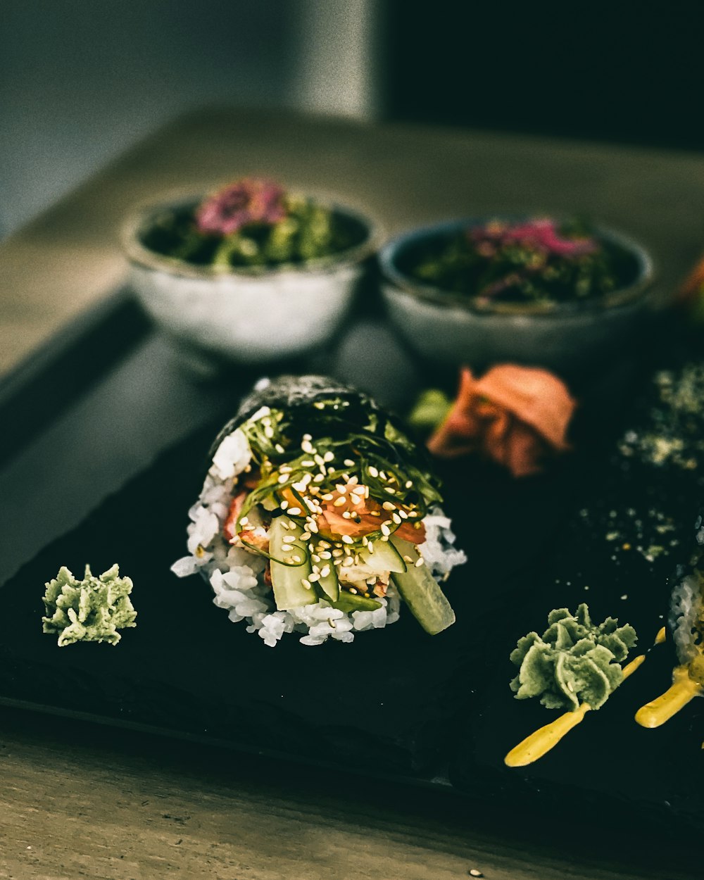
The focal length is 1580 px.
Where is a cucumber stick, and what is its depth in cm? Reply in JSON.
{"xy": [422, 591], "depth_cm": 44.5}
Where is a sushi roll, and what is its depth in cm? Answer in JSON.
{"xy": [320, 518], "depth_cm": 44.2}
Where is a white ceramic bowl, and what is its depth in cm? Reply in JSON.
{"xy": [511, 323], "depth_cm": 55.3}
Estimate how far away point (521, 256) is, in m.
0.567
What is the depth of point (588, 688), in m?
0.414
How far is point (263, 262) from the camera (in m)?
0.579
